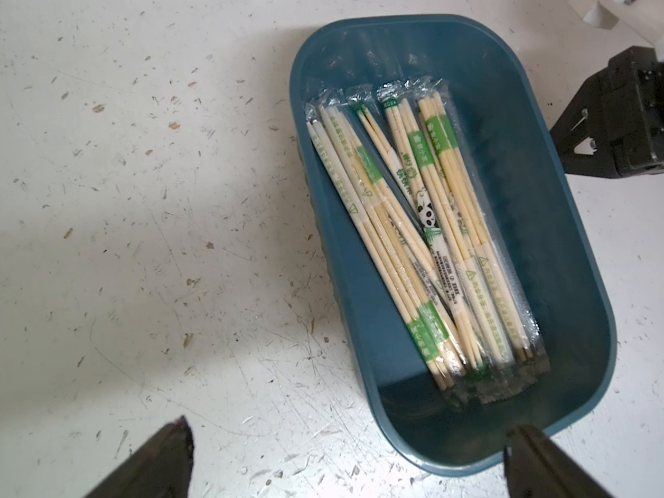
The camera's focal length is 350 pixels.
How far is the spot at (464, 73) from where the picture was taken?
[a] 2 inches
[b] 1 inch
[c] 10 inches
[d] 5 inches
c
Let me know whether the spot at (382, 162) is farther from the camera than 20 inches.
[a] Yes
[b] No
b
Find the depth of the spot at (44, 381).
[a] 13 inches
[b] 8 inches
b
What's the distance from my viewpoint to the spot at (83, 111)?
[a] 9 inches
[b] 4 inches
a
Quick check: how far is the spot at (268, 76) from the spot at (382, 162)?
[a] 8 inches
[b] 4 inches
b
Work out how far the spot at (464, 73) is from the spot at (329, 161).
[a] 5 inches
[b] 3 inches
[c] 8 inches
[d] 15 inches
a
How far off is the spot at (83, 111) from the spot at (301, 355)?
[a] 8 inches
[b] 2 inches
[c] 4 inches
a
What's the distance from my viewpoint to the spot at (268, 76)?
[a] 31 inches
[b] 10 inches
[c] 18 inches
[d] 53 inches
b
